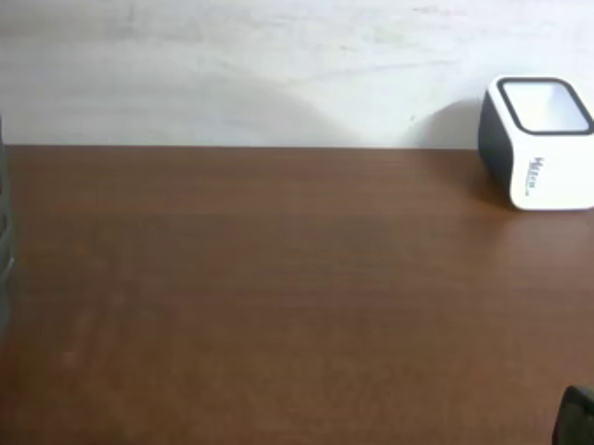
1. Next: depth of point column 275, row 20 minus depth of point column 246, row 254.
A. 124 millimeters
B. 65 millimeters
A
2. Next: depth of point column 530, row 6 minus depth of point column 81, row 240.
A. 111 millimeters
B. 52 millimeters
A
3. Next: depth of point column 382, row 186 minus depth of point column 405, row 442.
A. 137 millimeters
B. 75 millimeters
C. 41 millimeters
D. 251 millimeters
D
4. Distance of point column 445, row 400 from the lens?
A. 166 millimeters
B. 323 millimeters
B
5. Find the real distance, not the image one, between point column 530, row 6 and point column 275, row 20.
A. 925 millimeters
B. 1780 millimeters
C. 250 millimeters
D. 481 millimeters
C
